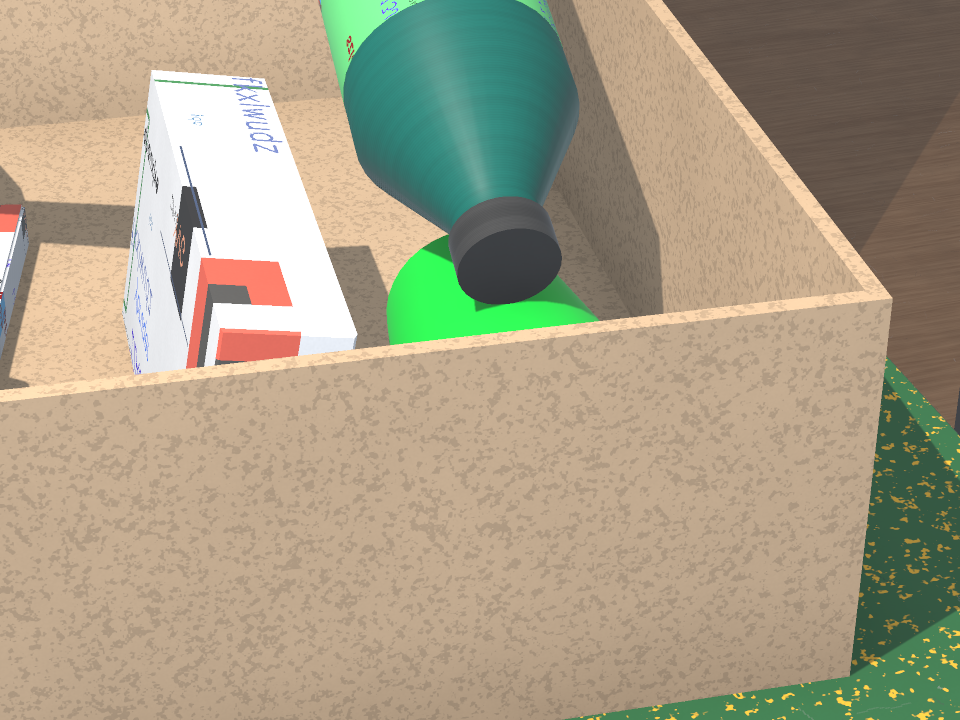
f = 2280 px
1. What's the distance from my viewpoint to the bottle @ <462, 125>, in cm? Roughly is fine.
65 centimeters
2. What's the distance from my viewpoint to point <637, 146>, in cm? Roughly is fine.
76 centimeters
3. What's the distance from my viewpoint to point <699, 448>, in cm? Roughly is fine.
58 centimeters
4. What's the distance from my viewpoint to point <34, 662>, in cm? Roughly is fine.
56 centimeters
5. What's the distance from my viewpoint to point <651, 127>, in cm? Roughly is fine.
74 centimeters
